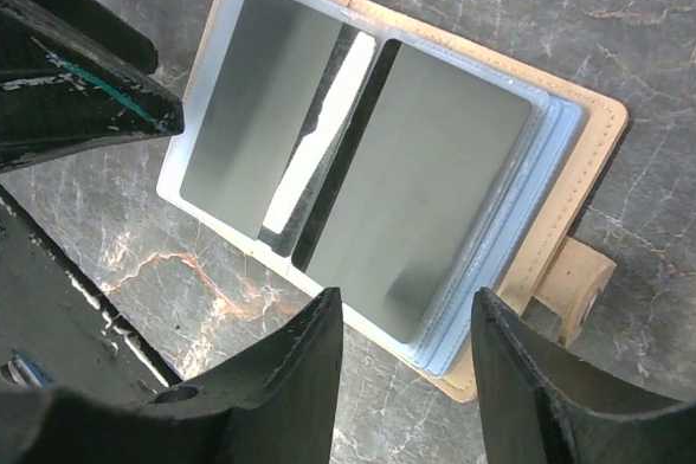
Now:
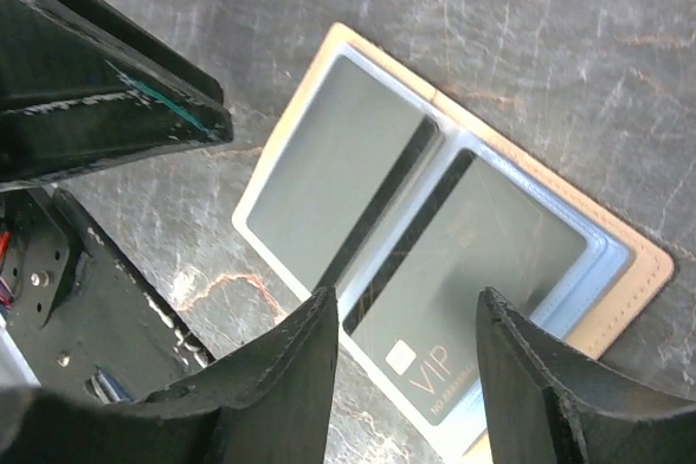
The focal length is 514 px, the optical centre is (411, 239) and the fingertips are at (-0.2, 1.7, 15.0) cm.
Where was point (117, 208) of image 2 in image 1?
[31, 177]
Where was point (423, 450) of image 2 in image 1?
[372, 440]
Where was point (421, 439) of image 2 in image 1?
[371, 430]
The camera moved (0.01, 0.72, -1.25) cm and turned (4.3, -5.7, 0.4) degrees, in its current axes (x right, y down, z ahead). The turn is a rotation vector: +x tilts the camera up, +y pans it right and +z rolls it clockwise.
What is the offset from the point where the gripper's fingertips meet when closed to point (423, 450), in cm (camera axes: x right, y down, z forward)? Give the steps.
Same point in image 1: (372, 440)
Lens distortion: small
Without the rotation = (372, 440) rotated by (-4.3, 5.7, -0.4) degrees = (424, 485)
Parallax in y = 485 - 450 = 35 px
Pixels from centre = 485 - 239 = 246 px
Depth = (focal length * move down - pixels from centre * move ahead) / parallax = (514 * 0.72 - 246 * (-1.25)) / 35 = (370.08 - (-307.5)) / 35 = 677.58 / 35 = 19.4 cm
Right of the camera = (x - centre x) * depth / focal length = (423 - 411) * 19.4 / 514 = 0.5 cm
Down from the camera = (y - centre y) * depth / focal length = (450 - 239) * 19.4 / 514 = 8.0 cm
Offset = (right, down, depth) - fingertips = (0.5, 8.0, 19.4) - (-0.2, 1.7, 15.0) = (0.7, 6.3, 4.4) cm
Between the fingers? no
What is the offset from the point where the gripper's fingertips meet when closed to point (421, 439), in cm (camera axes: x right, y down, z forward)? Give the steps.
Same point in image 1: (371, 430)
Lens distortion: small
Without the rotation = (371, 430) rotated by (-4.3, 5.7, -0.4) degrees = (423, 475)
Parallax in y = 475 - 439 = 36 px
Pixels from centre = 475 - 239 = 236 px
Depth = (focal length * move down - pixels from centre * move ahead) / parallax = (514 * 0.72 - 236 * (-1.25)) / 36 = (370.08 - (-295)) / 36 = 665.08 / 36 = 18.5 cm
Right of the camera = (x - centre x) * depth / focal length = (421 - 411) * 18.5 / 514 = 0.4 cm
Down from the camera = (y - centre y) * depth / focal length = (439 - 239) * 18.5 / 514 = 7.2 cm
Offset = (right, down, depth) - fingertips = (0.4, 7.2, 18.5) - (-0.2, 1.7, 15.0) = (0.6, 5.5, 3.5) cm
Between the fingers? no
